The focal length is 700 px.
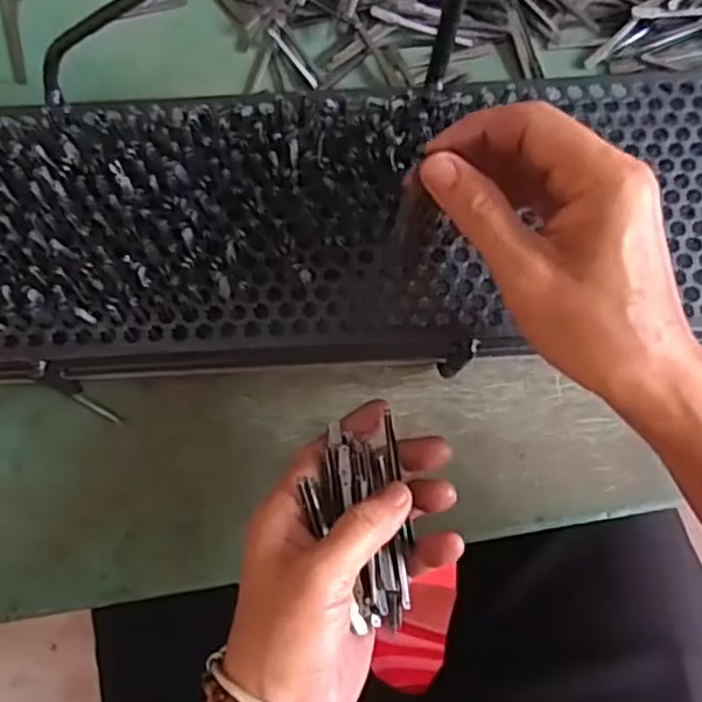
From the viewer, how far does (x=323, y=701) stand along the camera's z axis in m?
0.281

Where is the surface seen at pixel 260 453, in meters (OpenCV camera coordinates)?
(-0.054, 0.058, 0.396)

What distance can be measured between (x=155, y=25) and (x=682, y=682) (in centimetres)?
51.3

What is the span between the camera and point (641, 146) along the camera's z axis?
380mm

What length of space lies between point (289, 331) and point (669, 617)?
28.8 centimetres

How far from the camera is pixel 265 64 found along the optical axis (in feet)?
1.471

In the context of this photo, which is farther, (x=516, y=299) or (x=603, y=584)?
(x=603, y=584)

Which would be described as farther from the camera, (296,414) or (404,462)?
(296,414)

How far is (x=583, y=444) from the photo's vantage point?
1.344 feet

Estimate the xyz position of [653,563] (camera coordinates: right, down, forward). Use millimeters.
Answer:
(179, 129, 441)

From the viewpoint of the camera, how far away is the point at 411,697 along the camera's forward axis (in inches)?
17.33

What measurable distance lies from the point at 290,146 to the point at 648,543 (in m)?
0.319

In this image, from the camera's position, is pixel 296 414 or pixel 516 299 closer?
pixel 516 299

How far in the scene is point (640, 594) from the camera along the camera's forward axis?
437 mm

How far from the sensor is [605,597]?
441mm

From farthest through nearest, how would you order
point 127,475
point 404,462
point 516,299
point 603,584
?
point 603,584
point 127,475
point 404,462
point 516,299

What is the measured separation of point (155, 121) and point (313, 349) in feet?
0.463

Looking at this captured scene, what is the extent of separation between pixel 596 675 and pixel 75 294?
365 millimetres

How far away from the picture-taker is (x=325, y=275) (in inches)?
13.71

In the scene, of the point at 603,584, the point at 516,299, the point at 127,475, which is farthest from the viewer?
the point at 603,584

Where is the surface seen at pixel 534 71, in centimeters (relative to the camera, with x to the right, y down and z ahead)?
(11.4, -17.8, 45.7)

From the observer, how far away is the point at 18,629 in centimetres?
93.0

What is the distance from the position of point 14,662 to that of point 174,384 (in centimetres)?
75.6
